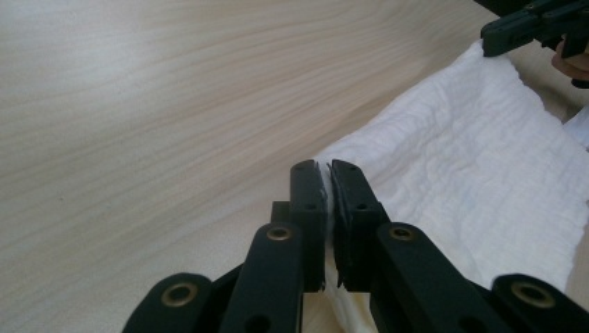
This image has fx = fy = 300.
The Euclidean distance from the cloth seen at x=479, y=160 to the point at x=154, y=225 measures 8.3 inches.
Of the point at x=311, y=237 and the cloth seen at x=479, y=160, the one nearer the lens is the point at x=311, y=237.
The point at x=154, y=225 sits 4.9 inches from the camera.
